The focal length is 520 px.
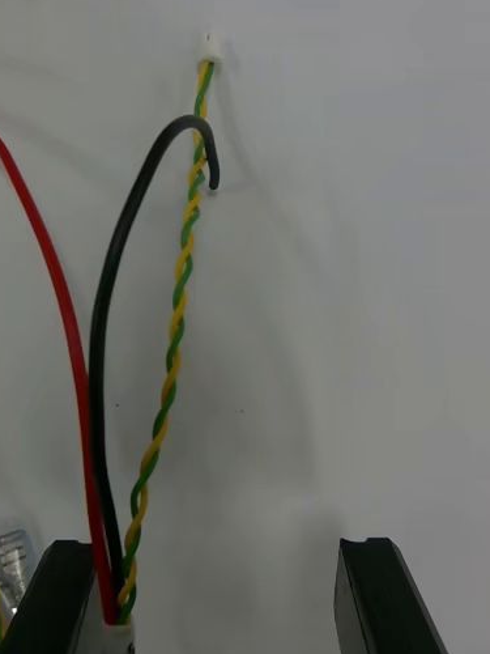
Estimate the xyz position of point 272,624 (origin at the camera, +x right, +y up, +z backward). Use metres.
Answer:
(0.007, -0.076, -0.134)

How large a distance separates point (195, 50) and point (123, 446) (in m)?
0.09

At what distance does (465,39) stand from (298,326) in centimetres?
6.6

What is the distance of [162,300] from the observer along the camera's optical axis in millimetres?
110

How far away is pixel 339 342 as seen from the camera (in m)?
0.12

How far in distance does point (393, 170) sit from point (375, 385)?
47 mm

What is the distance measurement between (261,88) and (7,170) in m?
0.05

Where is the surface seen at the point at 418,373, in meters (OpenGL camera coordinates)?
(0.039, -0.010, -0.119)

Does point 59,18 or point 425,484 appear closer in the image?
point 59,18

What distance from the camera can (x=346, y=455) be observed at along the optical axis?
0.403 ft

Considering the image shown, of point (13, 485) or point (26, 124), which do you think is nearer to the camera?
point (26, 124)

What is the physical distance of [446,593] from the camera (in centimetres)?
13.5

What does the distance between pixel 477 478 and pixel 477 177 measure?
71mm

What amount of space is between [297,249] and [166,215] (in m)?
0.03

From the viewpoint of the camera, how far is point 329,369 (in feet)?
0.38

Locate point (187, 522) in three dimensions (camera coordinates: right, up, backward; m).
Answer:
(-0.014, -0.047, -0.125)

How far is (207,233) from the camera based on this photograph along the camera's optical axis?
0.11m

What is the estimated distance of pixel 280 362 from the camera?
11.6 centimetres

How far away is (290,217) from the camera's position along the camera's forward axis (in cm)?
10.7

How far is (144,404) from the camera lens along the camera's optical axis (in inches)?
4.57

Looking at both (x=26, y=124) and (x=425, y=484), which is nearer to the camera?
(x=26, y=124)
